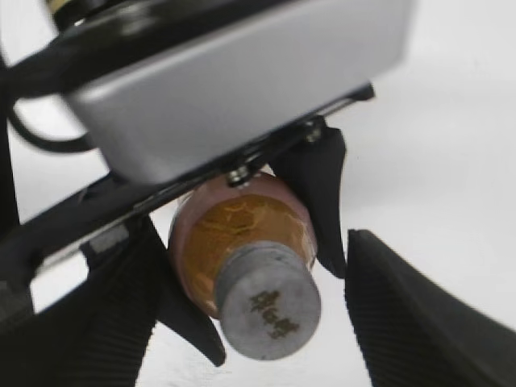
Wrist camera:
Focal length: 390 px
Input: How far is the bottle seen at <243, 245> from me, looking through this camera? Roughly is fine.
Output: About 5 inches.
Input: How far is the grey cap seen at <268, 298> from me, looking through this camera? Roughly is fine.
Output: About 4 inches.
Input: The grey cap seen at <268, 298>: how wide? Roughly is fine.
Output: About 1 inch.
